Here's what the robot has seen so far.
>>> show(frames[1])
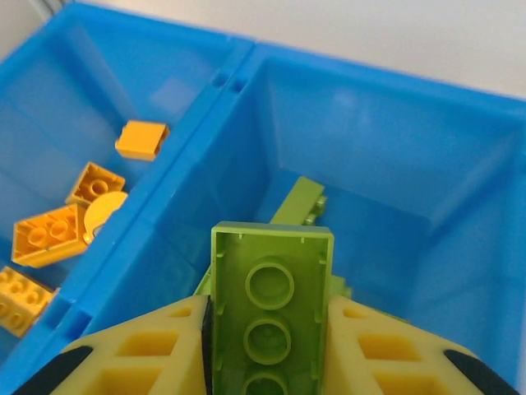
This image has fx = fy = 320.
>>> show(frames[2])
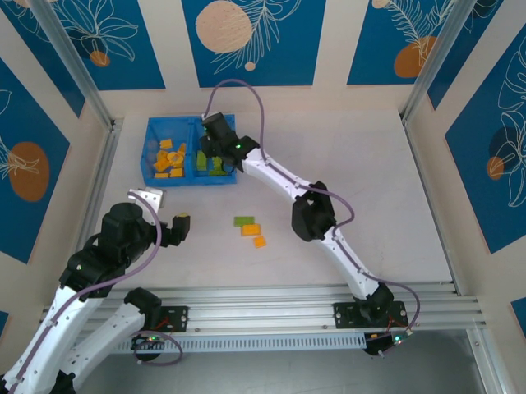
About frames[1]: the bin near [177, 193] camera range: 0.15 meters
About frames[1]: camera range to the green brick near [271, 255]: 0.08 meters
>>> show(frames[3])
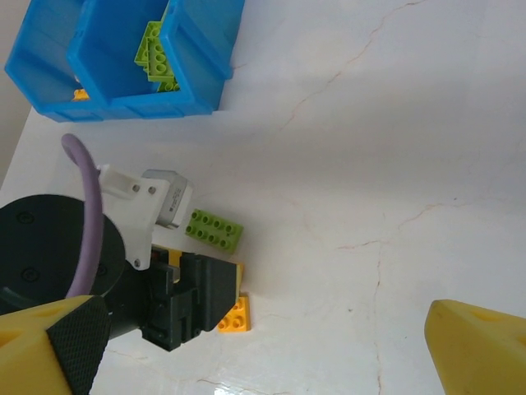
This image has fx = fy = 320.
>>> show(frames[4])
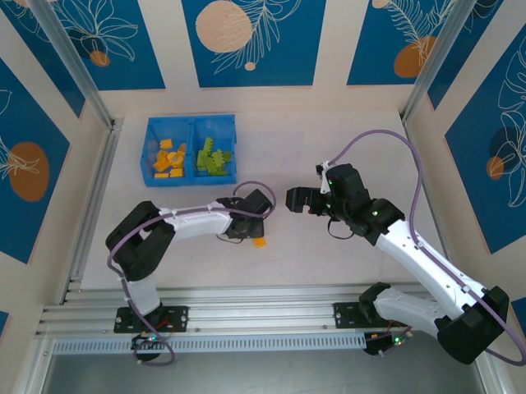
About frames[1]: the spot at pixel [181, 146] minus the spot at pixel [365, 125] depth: -0.03 meters
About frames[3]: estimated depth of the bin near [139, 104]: 0.38 meters
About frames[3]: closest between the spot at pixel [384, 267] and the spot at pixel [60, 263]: the spot at pixel [60, 263]
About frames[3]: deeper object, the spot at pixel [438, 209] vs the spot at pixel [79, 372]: the spot at pixel [438, 209]
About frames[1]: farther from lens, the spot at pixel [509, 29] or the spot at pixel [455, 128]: the spot at pixel [509, 29]
